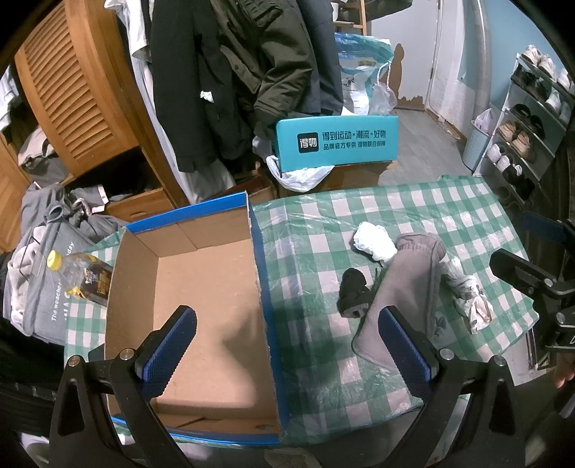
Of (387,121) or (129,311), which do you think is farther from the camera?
(387,121)

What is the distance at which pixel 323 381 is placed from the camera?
251 mm

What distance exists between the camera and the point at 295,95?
0.435 meters

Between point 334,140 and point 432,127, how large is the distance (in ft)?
4.671

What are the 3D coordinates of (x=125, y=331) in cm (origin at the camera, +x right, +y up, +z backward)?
(-24.1, -13.2, -24.6)

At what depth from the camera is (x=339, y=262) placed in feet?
1.166

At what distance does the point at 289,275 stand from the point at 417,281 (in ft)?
0.629

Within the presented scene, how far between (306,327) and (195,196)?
0.650 meters

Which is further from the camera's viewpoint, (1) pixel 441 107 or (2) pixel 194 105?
(1) pixel 441 107

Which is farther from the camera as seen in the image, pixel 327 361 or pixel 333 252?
pixel 333 252

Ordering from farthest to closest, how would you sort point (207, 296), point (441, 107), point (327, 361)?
point (441, 107) → point (207, 296) → point (327, 361)

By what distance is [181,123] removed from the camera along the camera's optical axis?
45.7 cm

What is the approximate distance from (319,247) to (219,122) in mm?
421

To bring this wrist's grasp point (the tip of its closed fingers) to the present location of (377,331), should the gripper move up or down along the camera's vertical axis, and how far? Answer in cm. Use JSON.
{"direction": "down", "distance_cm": 8.3}

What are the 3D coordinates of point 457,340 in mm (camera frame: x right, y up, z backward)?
(282, -161, -254)

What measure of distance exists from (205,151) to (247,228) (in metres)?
0.317

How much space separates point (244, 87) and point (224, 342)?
0.598m

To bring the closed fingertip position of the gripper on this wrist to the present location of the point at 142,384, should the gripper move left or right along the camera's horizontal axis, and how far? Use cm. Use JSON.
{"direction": "left", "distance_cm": 4.9}

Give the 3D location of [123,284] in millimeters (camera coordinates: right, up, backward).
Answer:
(-255, -65, -273)

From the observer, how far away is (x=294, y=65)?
14.59 inches

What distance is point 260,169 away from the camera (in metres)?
0.869

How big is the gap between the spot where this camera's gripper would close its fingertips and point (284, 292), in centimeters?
20.2

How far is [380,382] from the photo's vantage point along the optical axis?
244 millimetres

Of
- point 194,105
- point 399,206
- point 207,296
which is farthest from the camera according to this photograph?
point 194,105

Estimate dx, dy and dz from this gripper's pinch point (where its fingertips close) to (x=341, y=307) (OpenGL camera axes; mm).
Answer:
(79, -56, -164)

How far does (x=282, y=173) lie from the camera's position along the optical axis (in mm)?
555

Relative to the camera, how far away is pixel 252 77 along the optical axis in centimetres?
46.6
